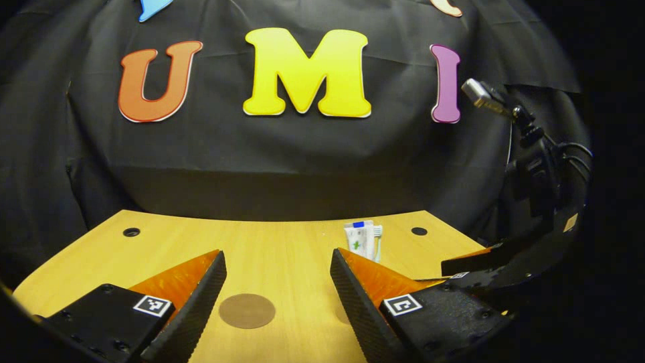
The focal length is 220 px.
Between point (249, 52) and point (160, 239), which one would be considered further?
point (249, 52)

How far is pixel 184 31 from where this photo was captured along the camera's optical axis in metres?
0.376

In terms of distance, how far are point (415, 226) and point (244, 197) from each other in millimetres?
498

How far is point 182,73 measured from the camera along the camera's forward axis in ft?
1.370

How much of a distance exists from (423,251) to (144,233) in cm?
68.7

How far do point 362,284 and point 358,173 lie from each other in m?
0.507

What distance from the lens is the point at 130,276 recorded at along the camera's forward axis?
239mm

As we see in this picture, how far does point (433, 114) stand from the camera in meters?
0.578

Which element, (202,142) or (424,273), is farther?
(202,142)

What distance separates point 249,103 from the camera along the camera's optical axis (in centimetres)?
48.7

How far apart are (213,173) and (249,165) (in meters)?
0.098

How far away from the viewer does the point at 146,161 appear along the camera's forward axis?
0.444m

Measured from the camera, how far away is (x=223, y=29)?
0.409m

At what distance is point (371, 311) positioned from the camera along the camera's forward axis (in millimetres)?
76

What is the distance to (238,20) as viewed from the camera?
409mm

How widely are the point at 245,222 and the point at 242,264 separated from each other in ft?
0.616

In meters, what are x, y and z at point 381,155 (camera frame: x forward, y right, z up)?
(0.597, 0.172, 0.083)

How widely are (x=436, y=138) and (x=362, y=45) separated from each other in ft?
1.288

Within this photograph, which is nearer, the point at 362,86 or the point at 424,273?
the point at 424,273

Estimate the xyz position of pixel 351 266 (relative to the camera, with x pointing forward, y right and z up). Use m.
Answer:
(0.124, 0.020, -0.060)

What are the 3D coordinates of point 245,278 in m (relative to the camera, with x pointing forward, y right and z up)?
(0.337, -0.130, -0.204)
